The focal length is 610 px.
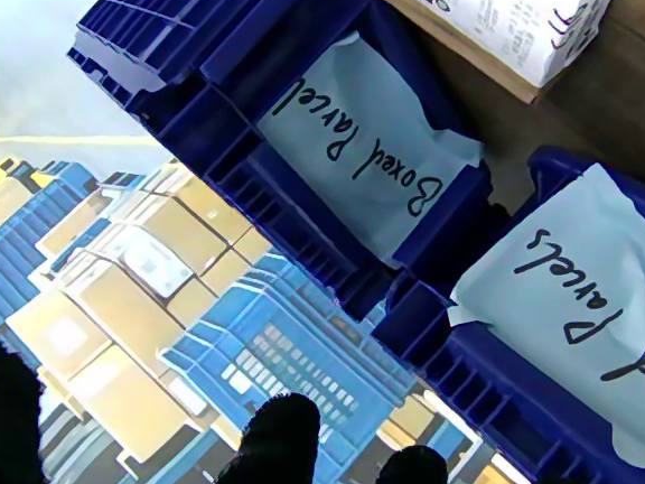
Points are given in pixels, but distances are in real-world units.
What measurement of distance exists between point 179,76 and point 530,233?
0.18 metres

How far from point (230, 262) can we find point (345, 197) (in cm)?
25.5

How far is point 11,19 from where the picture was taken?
74.8 centimetres

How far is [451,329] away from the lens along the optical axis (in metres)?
0.28

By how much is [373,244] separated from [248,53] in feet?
0.46

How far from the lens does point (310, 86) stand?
1.120ft

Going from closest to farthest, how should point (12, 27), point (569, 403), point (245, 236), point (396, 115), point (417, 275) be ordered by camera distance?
point (569, 403)
point (417, 275)
point (396, 115)
point (245, 236)
point (12, 27)

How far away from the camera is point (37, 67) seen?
0.72m

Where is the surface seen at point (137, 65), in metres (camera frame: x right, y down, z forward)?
(-0.102, -0.098, 0.356)

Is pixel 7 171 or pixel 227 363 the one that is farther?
pixel 7 171

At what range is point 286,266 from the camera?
1.937ft

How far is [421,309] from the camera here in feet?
0.98

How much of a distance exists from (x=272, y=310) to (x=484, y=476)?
0.779 feet

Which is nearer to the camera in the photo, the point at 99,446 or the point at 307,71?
the point at 307,71

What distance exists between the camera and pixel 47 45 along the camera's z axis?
731 mm

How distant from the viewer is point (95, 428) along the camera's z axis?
542mm

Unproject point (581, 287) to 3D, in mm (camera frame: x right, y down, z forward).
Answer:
(118, 21, 269)

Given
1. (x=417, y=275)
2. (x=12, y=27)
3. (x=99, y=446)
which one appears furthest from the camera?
(x=12, y=27)

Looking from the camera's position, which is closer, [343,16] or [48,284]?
[343,16]

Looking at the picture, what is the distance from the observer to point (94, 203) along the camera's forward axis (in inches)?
25.48

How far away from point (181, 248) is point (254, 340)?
4.87 inches

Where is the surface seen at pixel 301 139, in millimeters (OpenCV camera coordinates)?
(-11, -57, 352)

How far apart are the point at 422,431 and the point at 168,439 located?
0.717 feet
